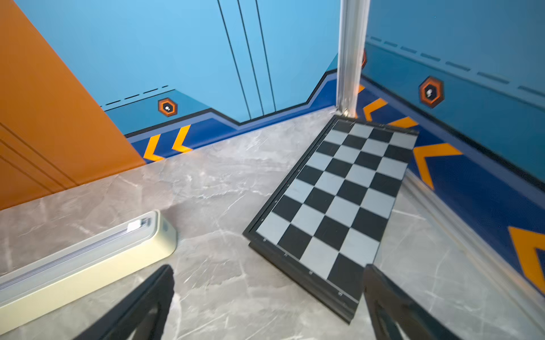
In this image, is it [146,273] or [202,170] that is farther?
[202,170]

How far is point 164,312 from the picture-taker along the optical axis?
8.8 centimetres

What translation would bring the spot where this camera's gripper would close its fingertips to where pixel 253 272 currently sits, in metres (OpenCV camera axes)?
(-0.020, 0.094, 0.184)

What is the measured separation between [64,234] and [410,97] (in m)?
0.74

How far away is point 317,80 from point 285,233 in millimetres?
402

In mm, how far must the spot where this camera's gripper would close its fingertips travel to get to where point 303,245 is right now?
171

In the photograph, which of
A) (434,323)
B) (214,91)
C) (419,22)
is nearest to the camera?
(434,323)

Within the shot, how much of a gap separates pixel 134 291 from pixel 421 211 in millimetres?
355

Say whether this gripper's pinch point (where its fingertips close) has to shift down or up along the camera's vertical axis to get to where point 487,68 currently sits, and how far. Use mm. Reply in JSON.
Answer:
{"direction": "up", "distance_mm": 158}

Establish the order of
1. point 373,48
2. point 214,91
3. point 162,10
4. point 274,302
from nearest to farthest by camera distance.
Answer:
point 274,302 → point 162,10 → point 373,48 → point 214,91

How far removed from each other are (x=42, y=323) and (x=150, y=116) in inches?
15.40

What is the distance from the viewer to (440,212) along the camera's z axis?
1.077 ft

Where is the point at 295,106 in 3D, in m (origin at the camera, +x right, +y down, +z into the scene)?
(0.083, -0.158, 0.546)

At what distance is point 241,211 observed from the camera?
35.5 cm

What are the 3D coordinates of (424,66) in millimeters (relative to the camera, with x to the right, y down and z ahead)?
(249, -146, 300)

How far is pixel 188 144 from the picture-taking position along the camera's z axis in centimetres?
54.7

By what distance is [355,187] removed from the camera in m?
0.30

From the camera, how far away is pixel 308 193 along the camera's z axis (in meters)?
0.31

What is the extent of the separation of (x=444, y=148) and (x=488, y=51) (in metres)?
0.13

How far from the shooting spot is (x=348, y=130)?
0.39 metres

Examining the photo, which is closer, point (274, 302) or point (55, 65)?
point (274, 302)

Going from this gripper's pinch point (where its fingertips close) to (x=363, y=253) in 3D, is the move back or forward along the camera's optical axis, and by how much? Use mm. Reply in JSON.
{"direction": "forward", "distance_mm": 137}

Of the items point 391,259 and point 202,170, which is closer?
point 391,259

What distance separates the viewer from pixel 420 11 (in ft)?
0.94

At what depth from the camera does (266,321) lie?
23.7cm

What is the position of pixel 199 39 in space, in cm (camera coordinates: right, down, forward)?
(-14.2, -24.8, 40.2)

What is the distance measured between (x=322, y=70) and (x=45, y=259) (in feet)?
2.09
